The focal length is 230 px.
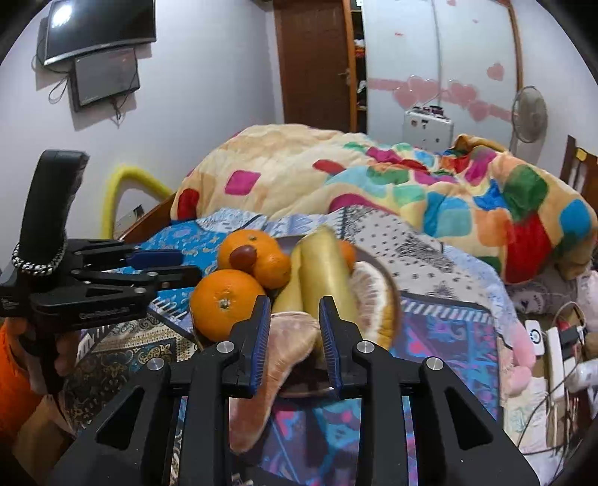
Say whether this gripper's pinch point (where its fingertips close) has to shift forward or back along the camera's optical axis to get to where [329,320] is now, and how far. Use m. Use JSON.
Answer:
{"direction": "back", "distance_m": 0.035}

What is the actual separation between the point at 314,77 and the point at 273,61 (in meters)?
0.556

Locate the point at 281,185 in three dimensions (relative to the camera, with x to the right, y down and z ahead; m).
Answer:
(-0.025, -0.147, 0.532)

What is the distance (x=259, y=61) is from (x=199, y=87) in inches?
40.52

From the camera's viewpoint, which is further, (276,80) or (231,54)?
(276,80)

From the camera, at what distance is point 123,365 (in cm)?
16.5

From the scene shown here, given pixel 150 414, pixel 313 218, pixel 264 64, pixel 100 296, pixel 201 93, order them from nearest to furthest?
1. pixel 150 414
2. pixel 100 296
3. pixel 313 218
4. pixel 201 93
5. pixel 264 64

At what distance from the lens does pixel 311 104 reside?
7.448 feet

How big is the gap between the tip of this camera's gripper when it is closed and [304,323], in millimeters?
22

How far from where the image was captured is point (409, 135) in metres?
1.321

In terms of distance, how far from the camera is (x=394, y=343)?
0.178 m

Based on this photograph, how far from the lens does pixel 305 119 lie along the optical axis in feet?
7.924

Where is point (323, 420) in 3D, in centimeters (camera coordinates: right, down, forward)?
(2.3, 12.5, 13.3)

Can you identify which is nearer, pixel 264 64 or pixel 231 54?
pixel 231 54

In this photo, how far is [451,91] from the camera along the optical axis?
3.884 ft

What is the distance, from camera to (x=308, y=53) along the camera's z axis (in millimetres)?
1879

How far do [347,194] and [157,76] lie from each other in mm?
1456

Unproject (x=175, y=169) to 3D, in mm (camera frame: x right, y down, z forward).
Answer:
(-792, -530, 1361)

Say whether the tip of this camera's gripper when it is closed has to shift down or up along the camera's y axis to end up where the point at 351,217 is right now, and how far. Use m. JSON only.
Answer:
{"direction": "up", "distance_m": 0.090}

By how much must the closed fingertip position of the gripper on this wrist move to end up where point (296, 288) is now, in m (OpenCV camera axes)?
(0.003, -0.003, 0.063)

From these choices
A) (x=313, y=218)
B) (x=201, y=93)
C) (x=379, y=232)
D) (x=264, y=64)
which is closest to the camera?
(x=379, y=232)

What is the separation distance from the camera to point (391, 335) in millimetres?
160

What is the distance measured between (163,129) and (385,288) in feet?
5.083

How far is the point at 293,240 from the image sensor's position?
0.939ft

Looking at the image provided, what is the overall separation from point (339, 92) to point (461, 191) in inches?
87.23

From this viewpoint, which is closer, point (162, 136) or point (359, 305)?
point (359, 305)

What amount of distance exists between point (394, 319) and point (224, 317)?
0.441ft
